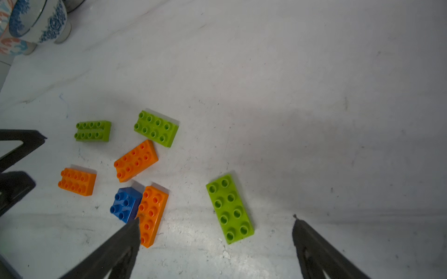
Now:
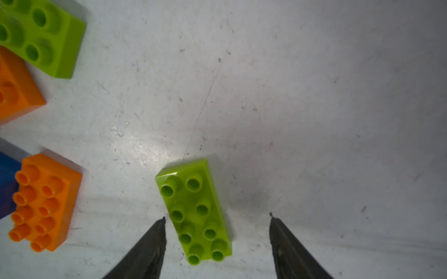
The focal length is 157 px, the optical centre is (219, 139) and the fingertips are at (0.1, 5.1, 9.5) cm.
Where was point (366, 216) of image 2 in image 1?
[336, 195]
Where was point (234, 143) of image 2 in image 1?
[243, 162]
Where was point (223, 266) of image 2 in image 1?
[254, 255]
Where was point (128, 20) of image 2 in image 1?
[194, 121]
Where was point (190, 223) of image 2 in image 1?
[225, 212]
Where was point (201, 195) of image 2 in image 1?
[229, 189]
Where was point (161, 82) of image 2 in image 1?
[207, 141]
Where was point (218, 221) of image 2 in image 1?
[241, 207]
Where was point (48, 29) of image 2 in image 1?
[168, 130]
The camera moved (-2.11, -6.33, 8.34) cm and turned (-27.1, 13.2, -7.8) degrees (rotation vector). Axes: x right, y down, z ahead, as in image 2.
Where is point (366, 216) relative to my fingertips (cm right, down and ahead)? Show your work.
Match in image 1: (336, 195)
Lens distortion: small
With the camera's turn undone = (336, 195) rotated by (27.1, -13.2, 7.8) degrees = (280, 127)
Disparity in y = 127 − 216 = -89 px
Pixels from centre = 127 − 139 = -12 px
Depth = (focal length × move down − pixels from centre × move ahead) ÷ disparity = (157 × (-6.33) − (-12) × 8.34) ÷ (-89) = (-993.81 − (-100.08)) ÷ (-89) = -893.73 ÷ (-89) = 10.0 cm
Right of the camera ≈ 9.4 cm
Down from the camera ≈ 4.6 cm
From the fingertips = (right, down, depth) − fingertips = (9.4, 4.6, 10.0) − (0.1, 5.1, 9.5) = (9.3, -0.5, 0.5) cm
Between the fingers? no
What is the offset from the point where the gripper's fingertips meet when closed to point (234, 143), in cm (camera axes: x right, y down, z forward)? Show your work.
Match in image 1: (243, 162)
Lens distortion: small
With the camera's turn undone = (243, 162) rotated by (27.1, -13.2, 7.8) degrees = (208, 86)
Disparity in y = 86 − 143 = -57 px
Pixels from centre = 86 − 139 = -53 px
Depth = (focal length × move down − pixels from centre × move ahead) ÷ disparity = (157 × (-6.33) − (-53) × 8.34) ÷ (-57) = (-993.81 − (-442.02)) ÷ (-57) = -551.79 ÷ (-57) = 9.7 cm
Right of the camera = (x − centre x) × depth ÷ focal length = (234 − 219) × 9.7 ÷ 157 = 0.9 cm
Down from the camera = (y − centre y) × depth ÷ focal length = (143 − 139) × 9.7 ÷ 157 = 0.2 cm
From the fingertips = (right, down, depth) − fingertips = (0.9, 0.2, 9.7) − (0.1, 5.1, 9.5) = (0.8, -4.9, 0.2) cm
Between the fingers? no
